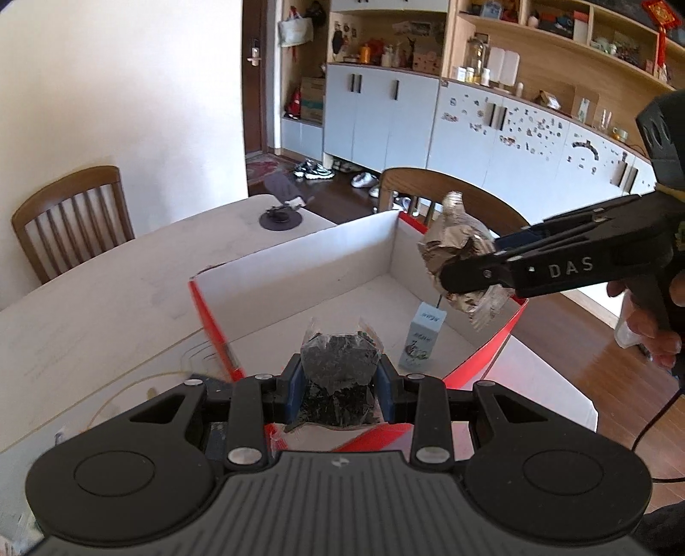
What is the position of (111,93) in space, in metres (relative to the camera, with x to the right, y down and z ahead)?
(-0.777, -0.654, 0.730)

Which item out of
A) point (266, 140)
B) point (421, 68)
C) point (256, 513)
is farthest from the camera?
point (266, 140)

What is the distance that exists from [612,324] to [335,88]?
2625 millimetres

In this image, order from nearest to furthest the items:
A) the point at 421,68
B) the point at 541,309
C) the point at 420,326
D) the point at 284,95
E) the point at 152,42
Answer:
1. the point at 420,326
2. the point at 152,42
3. the point at 541,309
4. the point at 421,68
5. the point at 284,95

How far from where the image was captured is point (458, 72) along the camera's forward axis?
5.131 ft

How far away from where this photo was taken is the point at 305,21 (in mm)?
2148

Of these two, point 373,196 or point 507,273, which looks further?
point 373,196

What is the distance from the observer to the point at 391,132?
2053mm

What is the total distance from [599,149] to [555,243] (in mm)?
1758

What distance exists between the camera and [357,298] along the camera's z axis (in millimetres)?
439

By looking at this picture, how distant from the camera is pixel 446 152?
183.6cm

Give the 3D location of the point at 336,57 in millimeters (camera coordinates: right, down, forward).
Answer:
(-27, -1841, 2101)

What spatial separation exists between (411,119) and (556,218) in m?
2.03

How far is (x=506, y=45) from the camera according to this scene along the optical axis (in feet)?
4.57

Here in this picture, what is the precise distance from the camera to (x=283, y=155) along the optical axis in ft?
9.90

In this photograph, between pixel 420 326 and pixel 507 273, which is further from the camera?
pixel 420 326

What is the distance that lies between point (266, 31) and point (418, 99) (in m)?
1.73

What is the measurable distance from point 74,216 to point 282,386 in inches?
48.19

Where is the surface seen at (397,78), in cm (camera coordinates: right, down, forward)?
(38.5, -138.3, 179.5)

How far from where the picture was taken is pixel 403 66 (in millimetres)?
1963

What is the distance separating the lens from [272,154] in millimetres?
3032

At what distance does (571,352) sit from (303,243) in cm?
167.8

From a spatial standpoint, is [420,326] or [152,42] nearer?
[420,326]
